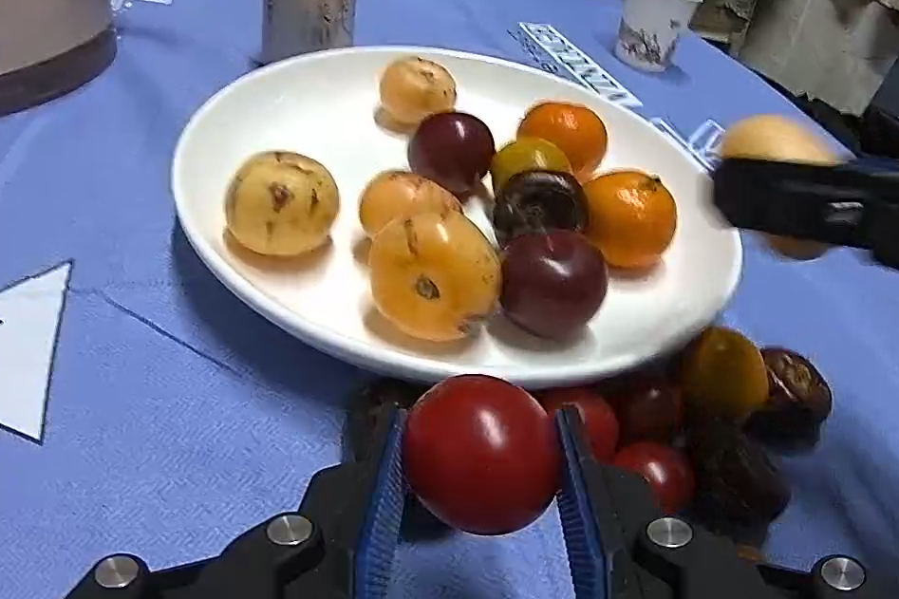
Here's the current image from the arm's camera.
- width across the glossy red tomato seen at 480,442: 3 cm
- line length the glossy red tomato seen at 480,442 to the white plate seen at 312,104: 25 cm
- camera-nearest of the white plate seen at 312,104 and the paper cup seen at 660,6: the white plate
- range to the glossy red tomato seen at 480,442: 10 cm
